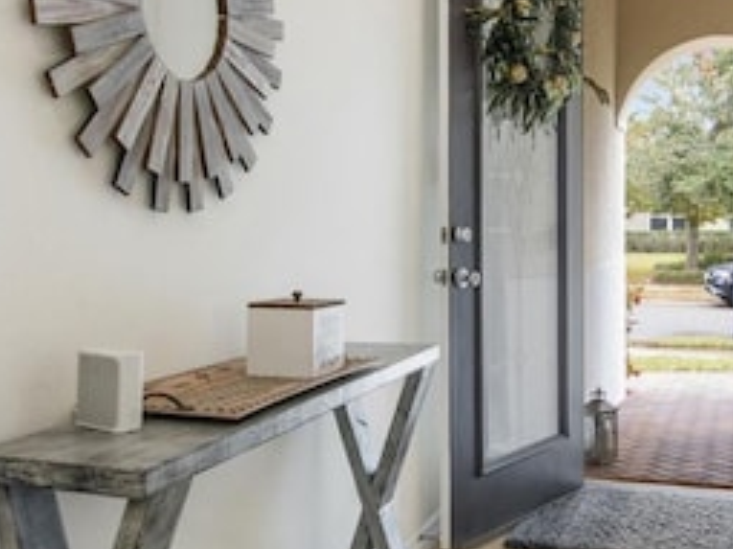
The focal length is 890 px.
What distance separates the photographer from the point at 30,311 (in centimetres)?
143

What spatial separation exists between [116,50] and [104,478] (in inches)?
28.2

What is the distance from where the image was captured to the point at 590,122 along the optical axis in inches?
196

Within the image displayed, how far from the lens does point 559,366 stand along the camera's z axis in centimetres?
333

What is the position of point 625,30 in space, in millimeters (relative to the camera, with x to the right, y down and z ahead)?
(1778, -1676, 5830)

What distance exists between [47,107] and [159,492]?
626 millimetres

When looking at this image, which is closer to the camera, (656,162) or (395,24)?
(395,24)

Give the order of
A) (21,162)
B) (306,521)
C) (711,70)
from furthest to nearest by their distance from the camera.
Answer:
(711,70) → (306,521) → (21,162)

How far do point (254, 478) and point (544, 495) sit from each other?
5.19 ft

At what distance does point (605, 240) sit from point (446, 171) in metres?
2.64

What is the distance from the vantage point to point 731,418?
465 cm

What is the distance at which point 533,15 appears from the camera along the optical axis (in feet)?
9.56

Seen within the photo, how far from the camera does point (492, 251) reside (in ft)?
10.1

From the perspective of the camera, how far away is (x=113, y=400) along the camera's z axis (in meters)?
1.39

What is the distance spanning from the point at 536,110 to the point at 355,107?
845 mm

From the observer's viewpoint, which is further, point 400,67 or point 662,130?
point 662,130

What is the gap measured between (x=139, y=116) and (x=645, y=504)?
8.08 ft

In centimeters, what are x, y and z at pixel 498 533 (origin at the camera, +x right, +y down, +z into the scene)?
(47, 88, 305)

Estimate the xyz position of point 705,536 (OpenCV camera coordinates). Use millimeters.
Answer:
(1151, 882, 2905)

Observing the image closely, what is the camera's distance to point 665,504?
10.6ft

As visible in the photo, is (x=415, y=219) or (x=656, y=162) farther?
(x=656, y=162)

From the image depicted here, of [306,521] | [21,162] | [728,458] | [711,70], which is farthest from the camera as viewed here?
[711,70]

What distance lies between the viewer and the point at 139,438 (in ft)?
4.45
